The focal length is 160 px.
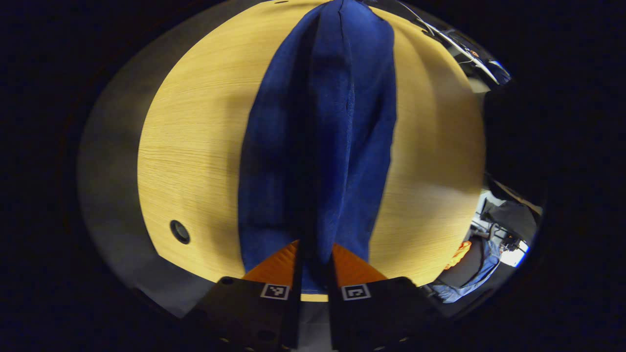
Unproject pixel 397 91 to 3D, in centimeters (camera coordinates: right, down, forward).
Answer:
(13.4, -15.6, 18.2)

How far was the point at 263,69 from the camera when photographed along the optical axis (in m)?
0.177

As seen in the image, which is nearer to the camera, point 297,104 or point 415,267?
point 297,104

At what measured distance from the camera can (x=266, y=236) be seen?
0.205m

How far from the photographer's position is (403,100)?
18.3cm

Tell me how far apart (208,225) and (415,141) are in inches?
14.48

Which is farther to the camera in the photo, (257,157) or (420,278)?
(420,278)

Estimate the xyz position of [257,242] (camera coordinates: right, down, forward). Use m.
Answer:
(-0.083, 0.108, 0.207)

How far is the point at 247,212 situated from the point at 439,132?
1.127ft

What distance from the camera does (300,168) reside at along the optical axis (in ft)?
0.632

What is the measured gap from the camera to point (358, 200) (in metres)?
0.200

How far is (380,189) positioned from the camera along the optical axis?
0.659ft

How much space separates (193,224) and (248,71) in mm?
309

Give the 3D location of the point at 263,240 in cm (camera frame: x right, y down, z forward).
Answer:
(-7.2, 10.3, 20.5)

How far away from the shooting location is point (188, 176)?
0.199 meters

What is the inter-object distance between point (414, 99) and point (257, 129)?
249 millimetres

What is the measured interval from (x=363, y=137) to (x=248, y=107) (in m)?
0.163

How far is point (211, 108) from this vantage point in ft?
0.607

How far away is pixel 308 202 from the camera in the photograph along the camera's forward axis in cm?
19.8

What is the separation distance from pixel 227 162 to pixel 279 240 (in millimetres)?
146
